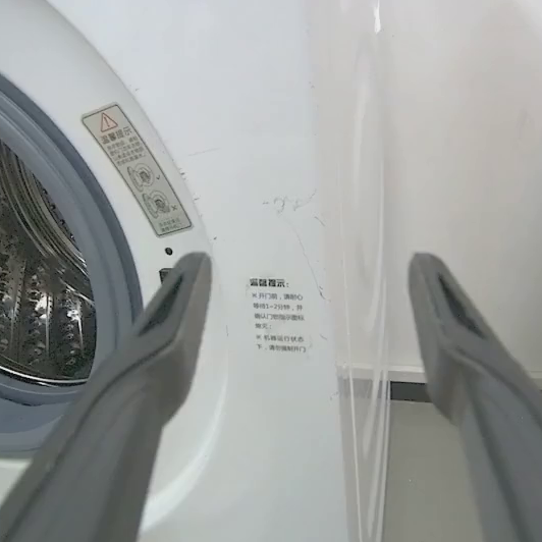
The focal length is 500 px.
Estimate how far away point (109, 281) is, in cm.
32.4
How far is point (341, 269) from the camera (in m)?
0.306
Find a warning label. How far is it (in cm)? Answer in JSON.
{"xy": [105, 122], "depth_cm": 28.6}
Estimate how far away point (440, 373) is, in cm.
8.8
